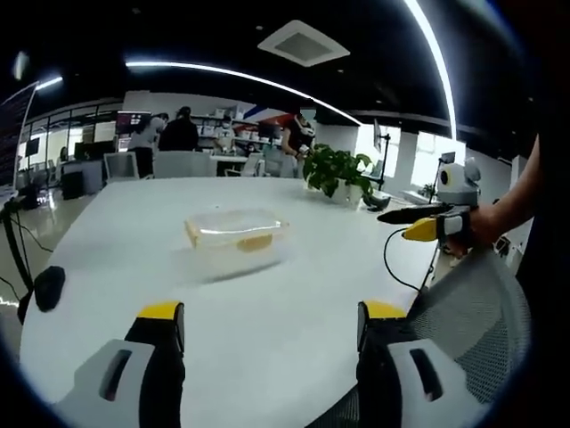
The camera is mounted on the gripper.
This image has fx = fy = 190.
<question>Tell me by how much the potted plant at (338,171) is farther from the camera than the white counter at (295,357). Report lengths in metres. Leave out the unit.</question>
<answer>0.652</answer>
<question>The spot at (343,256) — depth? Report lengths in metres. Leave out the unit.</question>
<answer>0.414</answer>
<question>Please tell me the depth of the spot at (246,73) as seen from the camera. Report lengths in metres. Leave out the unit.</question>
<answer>3.139</answer>
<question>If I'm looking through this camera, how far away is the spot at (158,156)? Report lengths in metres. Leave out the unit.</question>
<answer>1.162</answer>
